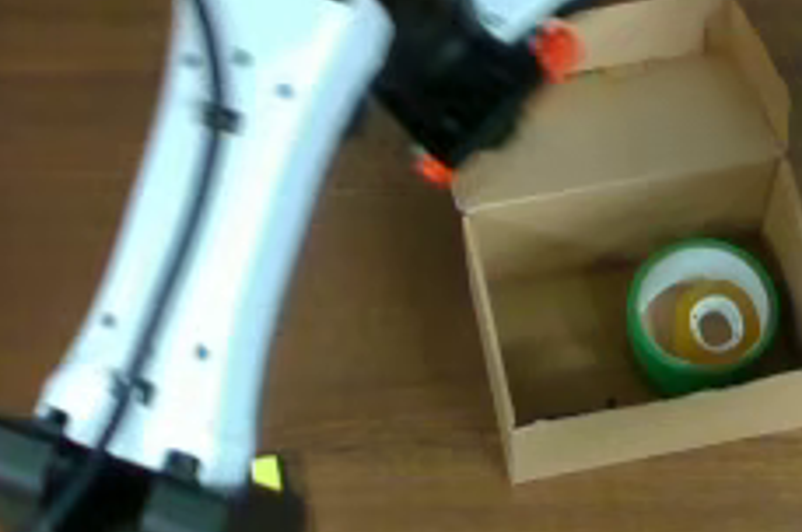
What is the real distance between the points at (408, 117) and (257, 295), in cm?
18.7
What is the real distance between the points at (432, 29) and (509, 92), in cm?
5.9
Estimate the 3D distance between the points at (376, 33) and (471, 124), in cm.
14.8
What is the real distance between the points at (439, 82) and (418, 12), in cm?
5.9
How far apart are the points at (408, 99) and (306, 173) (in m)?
0.164
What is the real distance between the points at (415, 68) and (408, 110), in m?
0.039
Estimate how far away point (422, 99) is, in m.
0.706
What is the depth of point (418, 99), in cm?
70.7
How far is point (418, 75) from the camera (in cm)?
67.9
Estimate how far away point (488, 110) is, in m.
0.699
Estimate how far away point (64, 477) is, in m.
0.591
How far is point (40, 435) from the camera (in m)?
0.532
